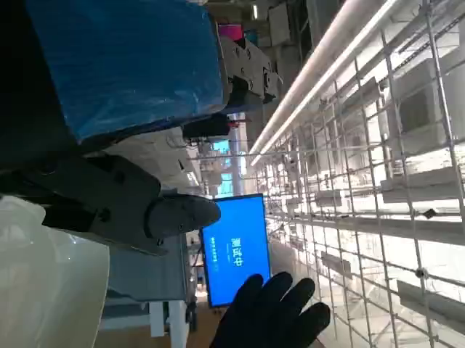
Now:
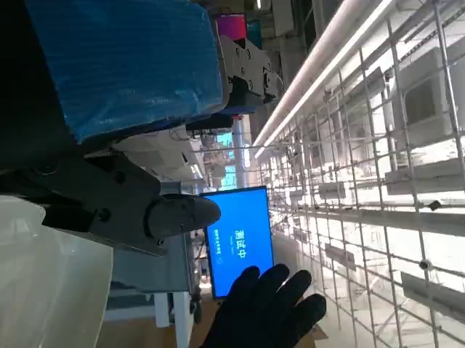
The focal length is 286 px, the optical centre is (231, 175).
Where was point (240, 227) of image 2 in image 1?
[236, 235]
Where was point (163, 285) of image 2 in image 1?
[159, 293]
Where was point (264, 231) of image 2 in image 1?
[261, 239]
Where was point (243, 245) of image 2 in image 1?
[240, 253]
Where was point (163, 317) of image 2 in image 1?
[158, 326]
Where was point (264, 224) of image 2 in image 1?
[260, 232]
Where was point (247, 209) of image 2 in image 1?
[243, 217]
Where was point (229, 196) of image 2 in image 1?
[226, 203]
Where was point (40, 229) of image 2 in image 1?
[36, 236]
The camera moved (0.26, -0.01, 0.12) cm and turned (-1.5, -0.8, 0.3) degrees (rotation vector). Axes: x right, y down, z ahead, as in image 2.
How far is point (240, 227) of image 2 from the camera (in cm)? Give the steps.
Same point in image 1: (236, 235)
Lens distortion: small
Corrected for the turn = (236, 235) rotated by (1.5, 0.8, -0.3) degrees = (240, 227)
Disparity in x = 240 - 240 = 0 px, too small to triangulate
Depth by eye ≈ 140.6 cm
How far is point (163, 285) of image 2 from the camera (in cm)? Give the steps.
Same point in image 1: (159, 293)
Lens distortion: small
Corrected for the turn = (159, 293) rotated by (1.5, 0.8, -0.3) degrees = (165, 284)
Disparity in x = 165 - 163 = 2 px, too small to triangulate
Depth by eye ≈ 108.8 cm
